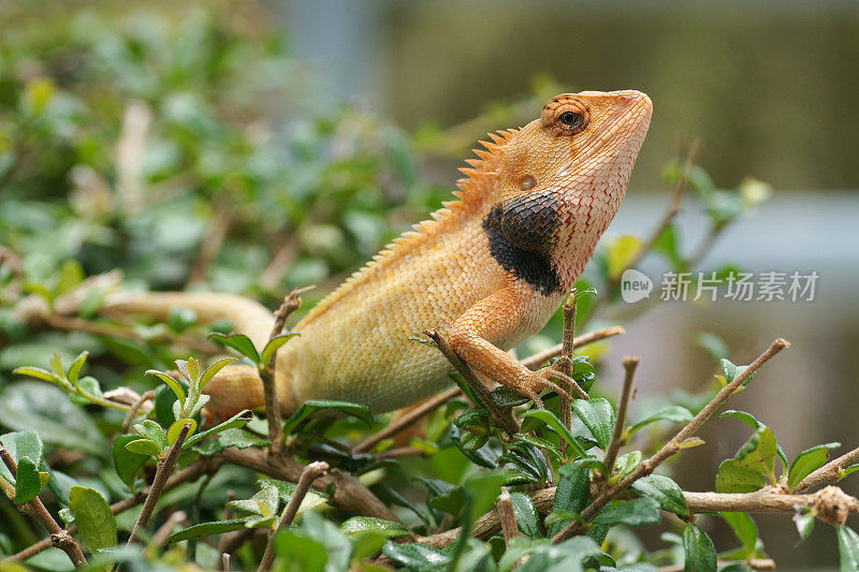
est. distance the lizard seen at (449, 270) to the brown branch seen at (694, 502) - 7.3 cm
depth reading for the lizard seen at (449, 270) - 23.3 cm
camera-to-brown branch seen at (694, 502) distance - 19.0 cm
